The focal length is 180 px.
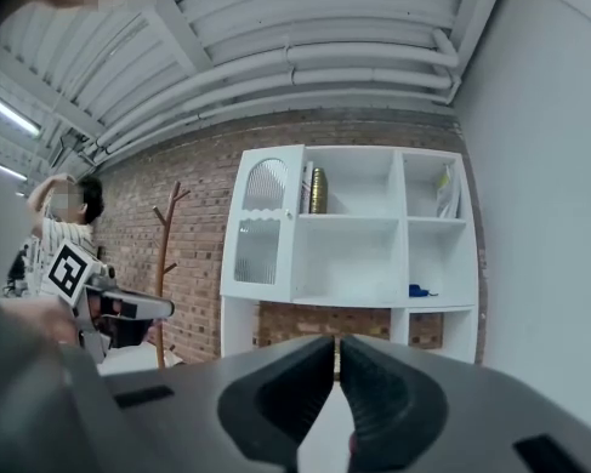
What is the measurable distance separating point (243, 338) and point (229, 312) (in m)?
0.18

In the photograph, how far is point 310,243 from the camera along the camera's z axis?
0.90 m

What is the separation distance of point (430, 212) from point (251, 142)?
1.27m

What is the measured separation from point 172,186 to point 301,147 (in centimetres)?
125.1

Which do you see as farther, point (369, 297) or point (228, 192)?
point (228, 192)

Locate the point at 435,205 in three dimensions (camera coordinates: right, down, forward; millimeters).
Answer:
(718, -173, 777)

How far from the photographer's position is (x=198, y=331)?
1086mm

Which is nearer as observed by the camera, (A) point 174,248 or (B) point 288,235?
(B) point 288,235

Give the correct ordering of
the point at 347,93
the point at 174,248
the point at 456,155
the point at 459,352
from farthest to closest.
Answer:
the point at 174,248 > the point at 347,93 > the point at 456,155 > the point at 459,352

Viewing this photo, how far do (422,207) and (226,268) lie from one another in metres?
0.97

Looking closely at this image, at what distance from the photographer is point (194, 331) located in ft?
3.59

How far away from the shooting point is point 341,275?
83.5 cm

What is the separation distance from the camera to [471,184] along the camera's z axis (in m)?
0.79

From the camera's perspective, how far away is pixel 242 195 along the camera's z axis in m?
0.79

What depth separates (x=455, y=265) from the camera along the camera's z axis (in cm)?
57.8

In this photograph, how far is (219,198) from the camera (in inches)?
49.03

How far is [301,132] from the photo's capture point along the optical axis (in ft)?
3.91

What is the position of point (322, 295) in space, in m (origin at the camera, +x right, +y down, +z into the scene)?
(0.122, 0.281, 0.841)

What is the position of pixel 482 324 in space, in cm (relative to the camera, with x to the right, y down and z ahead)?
(100.2, 49.0, 61.8)

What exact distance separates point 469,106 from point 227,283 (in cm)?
177.0

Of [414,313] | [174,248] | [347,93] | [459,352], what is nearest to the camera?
[459,352]

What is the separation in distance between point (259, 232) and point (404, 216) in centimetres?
55.8

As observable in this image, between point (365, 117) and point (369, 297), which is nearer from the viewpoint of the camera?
point (369, 297)
